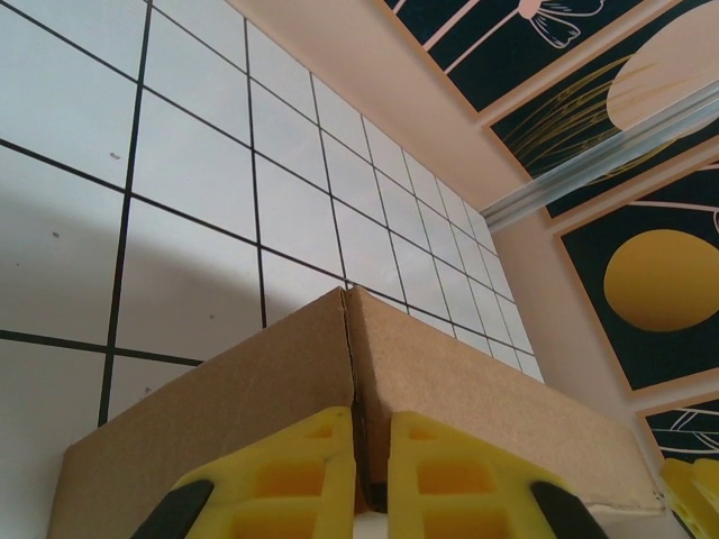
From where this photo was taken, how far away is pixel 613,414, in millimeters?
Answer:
approx. 724 millimeters
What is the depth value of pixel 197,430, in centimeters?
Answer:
approx. 12.8 centimeters
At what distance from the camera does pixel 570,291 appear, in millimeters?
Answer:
approx. 823 millimeters
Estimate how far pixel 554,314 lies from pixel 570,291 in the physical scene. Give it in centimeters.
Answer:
approx. 5.2 centimeters
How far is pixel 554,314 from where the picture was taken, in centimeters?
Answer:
approx. 82.6 centimeters
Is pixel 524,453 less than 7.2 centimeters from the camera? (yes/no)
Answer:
no
